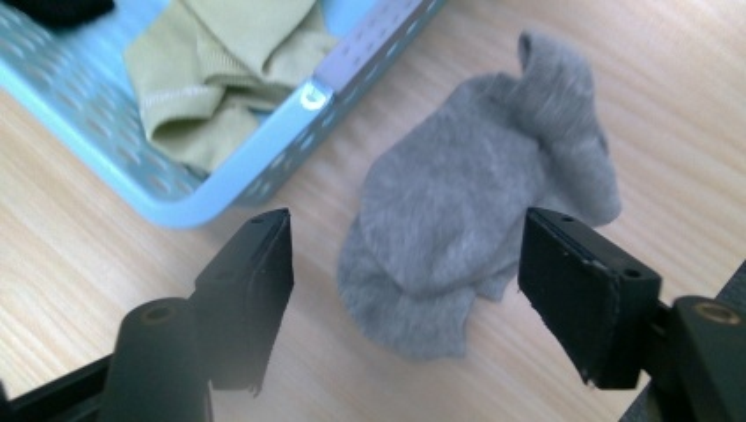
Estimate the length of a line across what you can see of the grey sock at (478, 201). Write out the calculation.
Actual size ≈ 14.6 cm
Opposite edges: (352, 313), (591, 103)
Size in pixels = sqrt((591 - 352)^2 + (313 - 103)^2) = 318 px
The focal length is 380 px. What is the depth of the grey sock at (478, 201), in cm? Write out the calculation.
Distance from the camera = focal length * actual size / size in pixels = 380 * 14.6 / 318 = 17.4 cm
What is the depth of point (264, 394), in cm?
19.3
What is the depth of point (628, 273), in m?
0.068
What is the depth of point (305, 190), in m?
0.201
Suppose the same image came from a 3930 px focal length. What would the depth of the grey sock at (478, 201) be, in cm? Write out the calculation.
Distance from the camera = focal length * actual size / size in pixels = 3930 * 14.6 / 318 = 180.4 cm
